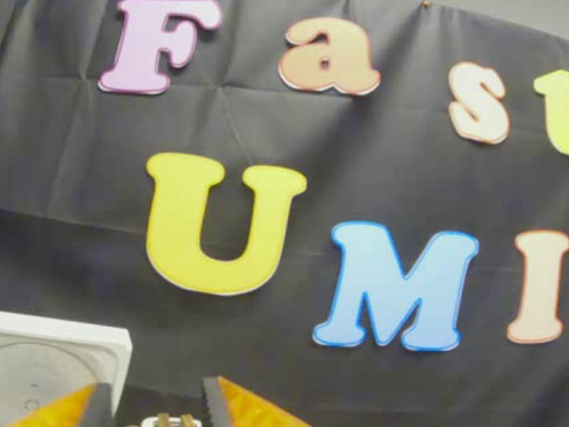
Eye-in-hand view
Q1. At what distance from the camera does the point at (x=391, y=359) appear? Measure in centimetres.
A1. 93.8 centimetres

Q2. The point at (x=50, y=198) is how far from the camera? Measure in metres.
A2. 0.912 metres

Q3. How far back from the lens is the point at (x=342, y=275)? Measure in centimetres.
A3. 95.8 centimetres

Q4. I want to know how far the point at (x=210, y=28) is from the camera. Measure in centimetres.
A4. 105.7 centimetres

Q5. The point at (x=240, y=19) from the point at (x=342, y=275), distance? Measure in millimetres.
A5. 802 millimetres

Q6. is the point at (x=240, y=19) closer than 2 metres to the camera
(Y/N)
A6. Y

